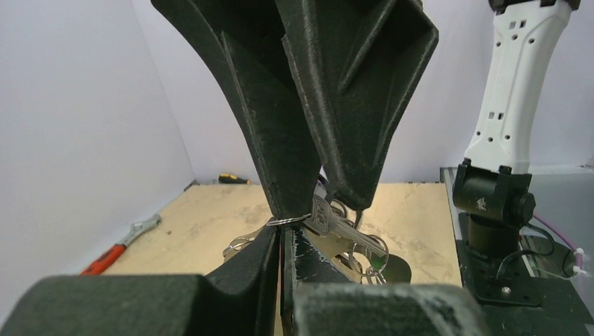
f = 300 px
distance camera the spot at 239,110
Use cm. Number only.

11.8

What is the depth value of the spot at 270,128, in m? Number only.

0.118

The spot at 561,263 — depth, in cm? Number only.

40.6

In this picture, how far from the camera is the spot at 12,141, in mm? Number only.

546

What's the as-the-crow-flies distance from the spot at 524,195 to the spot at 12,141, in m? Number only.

0.829

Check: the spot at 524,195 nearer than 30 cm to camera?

no

